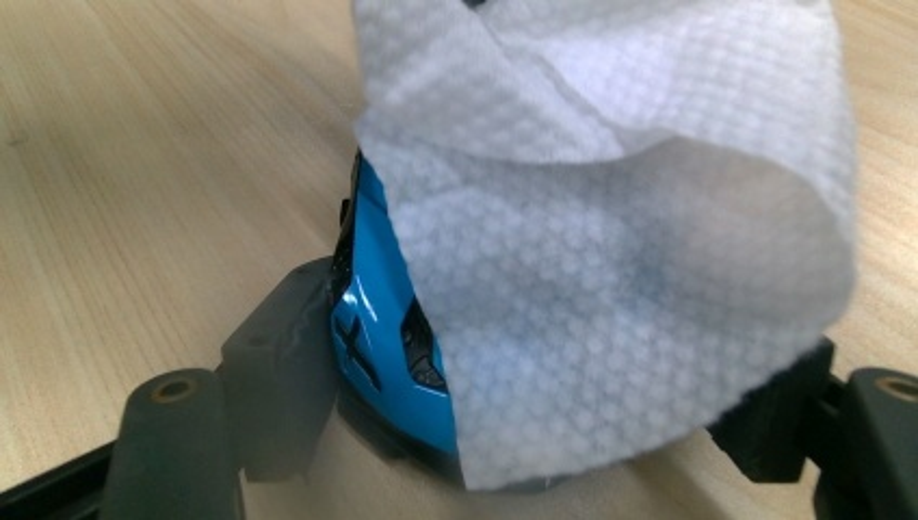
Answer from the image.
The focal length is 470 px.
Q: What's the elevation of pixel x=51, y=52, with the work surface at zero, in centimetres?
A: Roughly 0.0 cm.
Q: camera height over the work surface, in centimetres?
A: Roughly 10.1 cm.
